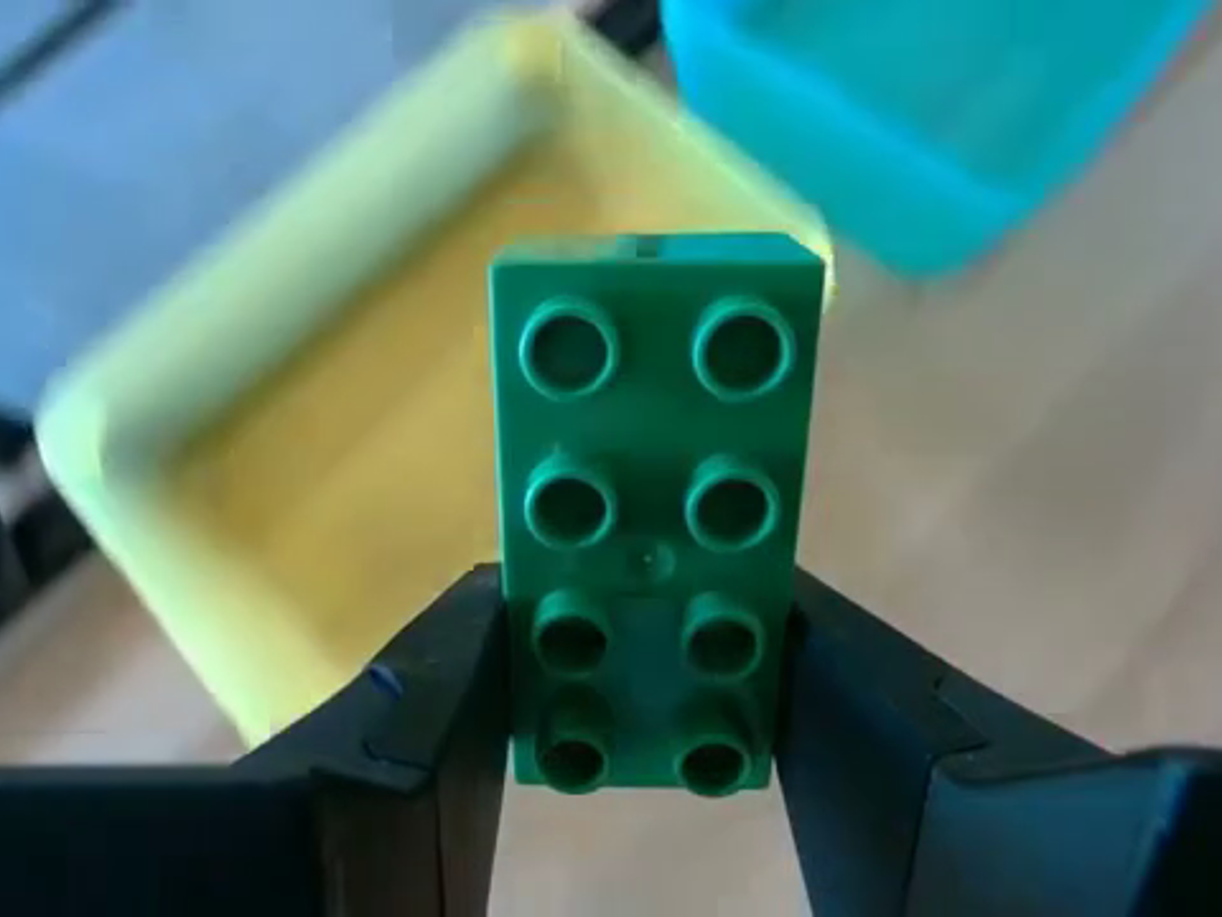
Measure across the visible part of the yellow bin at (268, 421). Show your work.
Physical size ≈ 18.5 cm
Opposite edges: (138, 586), (682, 114)
Apparent size = √((682 − 138)² + (586 − 114)²) = 720 px
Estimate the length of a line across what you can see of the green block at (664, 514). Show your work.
Physical size ≈ 3.0 cm
Opposite edges: (500, 514), (798, 514)
Apparent size = 798 − 500 = 298 px
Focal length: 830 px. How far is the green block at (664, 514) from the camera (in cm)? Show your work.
Depth = focal length × physical size ÷ apparent size = 830 × 3.0 ÷ 298 = 8.4 cm
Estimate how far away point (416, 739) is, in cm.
6.3
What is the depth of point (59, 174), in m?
1.25
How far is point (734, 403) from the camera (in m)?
0.08
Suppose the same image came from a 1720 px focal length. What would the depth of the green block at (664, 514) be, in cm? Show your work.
Depth = focal length × physical size ÷ apparent size = 1720 × 3.0 ÷ 298 = 17.3 cm
